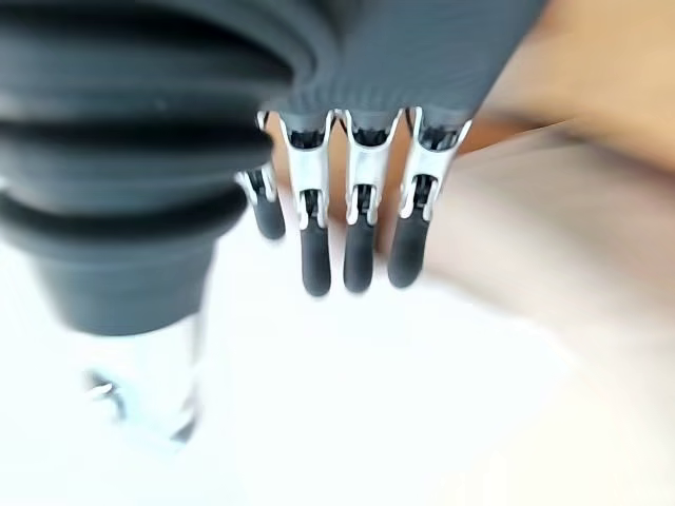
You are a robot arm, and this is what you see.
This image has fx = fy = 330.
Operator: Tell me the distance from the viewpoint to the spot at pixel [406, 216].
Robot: approx. 14.3 centimeters
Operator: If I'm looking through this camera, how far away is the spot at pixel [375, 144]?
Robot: approx. 12.6 centimeters
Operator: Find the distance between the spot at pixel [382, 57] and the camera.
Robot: approx. 6.2 centimeters
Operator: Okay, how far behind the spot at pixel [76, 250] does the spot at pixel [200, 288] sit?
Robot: approx. 4.1 centimeters
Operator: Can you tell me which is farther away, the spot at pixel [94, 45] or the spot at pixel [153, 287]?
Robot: the spot at pixel [153, 287]
